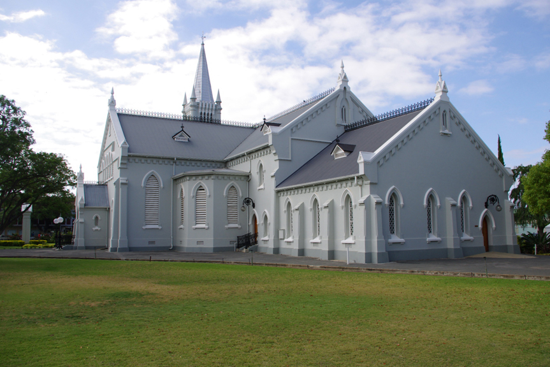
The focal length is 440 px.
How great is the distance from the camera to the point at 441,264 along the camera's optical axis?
20.3 meters

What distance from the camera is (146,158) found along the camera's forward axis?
34.1 meters

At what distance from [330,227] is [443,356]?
18.0 metres

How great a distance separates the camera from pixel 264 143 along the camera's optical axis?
31375mm

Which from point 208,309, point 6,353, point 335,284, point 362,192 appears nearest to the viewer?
point 6,353

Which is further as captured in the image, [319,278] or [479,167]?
[479,167]

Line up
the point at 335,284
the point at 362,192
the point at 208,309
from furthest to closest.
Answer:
the point at 362,192
the point at 335,284
the point at 208,309

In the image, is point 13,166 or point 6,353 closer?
point 6,353

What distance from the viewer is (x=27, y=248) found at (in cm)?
4325

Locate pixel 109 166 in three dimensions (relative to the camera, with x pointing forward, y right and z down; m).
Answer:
(37.53, -14.15, -1.44)

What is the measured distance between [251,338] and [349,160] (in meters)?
19.4

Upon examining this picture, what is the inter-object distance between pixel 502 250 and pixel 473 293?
18418mm

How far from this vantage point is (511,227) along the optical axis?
91.2 ft

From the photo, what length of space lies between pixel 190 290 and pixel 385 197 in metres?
13.1

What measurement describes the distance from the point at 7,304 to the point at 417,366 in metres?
9.36

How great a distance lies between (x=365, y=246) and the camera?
2177 cm

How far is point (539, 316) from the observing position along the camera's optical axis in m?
8.98

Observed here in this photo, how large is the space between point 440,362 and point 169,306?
20.6 ft

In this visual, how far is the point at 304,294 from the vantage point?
1208cm

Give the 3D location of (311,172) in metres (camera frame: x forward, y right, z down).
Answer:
(28.16, 2.33, -0.71)

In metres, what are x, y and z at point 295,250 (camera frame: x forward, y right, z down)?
(27.25, 1.26, 4.13)

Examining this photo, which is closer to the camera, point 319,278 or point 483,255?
point 319,278

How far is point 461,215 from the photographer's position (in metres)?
26.7
